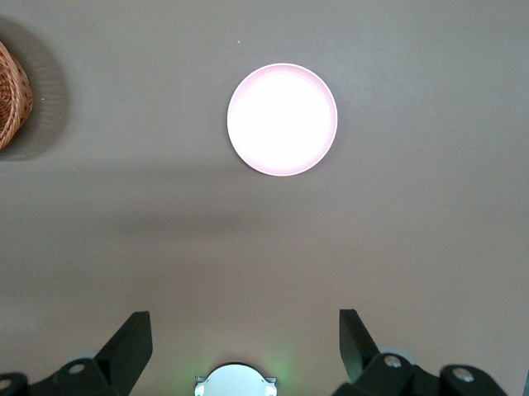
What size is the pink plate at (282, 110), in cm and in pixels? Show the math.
Actual size ≈ 19.8 cm
Edges: (282, 63), (282, 176)
Size in the image = 176 - 63 = 113 px
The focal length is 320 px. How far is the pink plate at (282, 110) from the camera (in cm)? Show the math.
Distance = focal length × actual size / size in the image = 320 × 19.8 / 113 = 56.1 cm
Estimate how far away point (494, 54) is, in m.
0.563
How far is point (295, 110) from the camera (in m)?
0.580
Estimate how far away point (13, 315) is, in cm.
68.9
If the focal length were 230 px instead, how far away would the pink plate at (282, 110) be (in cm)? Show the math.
Distance = focal length × actual size / size in the image = 230 × 19.8 / 113 = 40.3 cm
